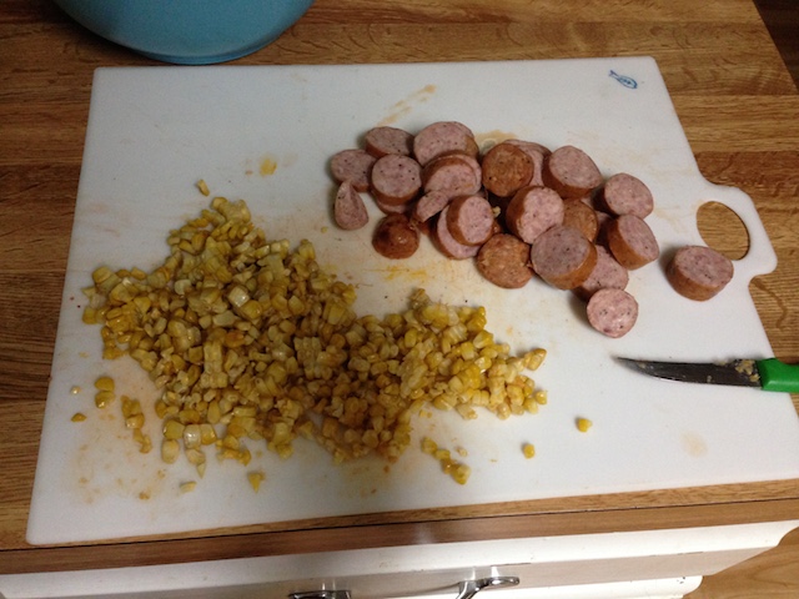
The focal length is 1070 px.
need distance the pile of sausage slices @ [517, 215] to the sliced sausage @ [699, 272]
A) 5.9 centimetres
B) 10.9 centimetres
B) 10.9 centimetres
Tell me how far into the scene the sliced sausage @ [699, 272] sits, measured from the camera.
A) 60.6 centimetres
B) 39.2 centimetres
A) 60.6 centimetres
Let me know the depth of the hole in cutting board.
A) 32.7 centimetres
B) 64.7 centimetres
B) 64.7 centimetres
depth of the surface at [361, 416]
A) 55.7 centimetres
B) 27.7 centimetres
A) 55.7 centimetres
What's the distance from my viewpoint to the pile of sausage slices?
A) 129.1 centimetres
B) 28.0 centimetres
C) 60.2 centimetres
C) 60.2 centimetres
